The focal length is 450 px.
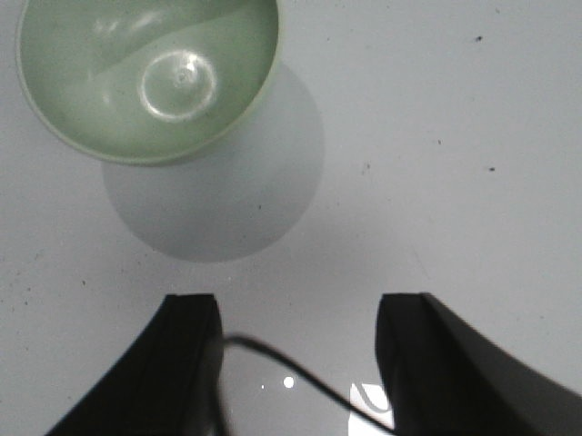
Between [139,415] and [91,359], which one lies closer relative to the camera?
[139,415]

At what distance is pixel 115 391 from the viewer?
0.256ft

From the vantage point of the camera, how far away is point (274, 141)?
272 mm

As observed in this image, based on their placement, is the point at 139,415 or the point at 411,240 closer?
the point at 139,415

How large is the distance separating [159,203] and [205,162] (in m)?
0.036

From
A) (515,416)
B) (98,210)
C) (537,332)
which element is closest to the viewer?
(515,416)

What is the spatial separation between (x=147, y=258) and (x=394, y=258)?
142mm

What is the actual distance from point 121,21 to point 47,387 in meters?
0.224

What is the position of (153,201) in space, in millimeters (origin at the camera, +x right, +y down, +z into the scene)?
(-81, -4, 269)

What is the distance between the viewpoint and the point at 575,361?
239mm

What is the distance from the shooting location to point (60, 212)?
0.270 m

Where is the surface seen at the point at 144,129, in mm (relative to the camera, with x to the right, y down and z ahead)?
(-89, -48, 278)

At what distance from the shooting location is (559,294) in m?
0.246

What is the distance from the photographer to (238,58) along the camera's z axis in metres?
0.283

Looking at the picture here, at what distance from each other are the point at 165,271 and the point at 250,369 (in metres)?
0.074

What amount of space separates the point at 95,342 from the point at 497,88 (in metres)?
0.278

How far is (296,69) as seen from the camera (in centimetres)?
28.0

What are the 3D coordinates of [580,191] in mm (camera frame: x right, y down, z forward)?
(166, -9, 257)

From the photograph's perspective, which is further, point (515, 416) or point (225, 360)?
point (225, 360)

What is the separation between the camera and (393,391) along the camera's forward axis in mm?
95

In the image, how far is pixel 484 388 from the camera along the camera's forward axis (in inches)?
2.89

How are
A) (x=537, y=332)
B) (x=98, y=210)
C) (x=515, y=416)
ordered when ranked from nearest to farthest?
(x=515, y=416)
(x=537, y=332)
(x=98, y=210)

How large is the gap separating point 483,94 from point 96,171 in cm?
23.8
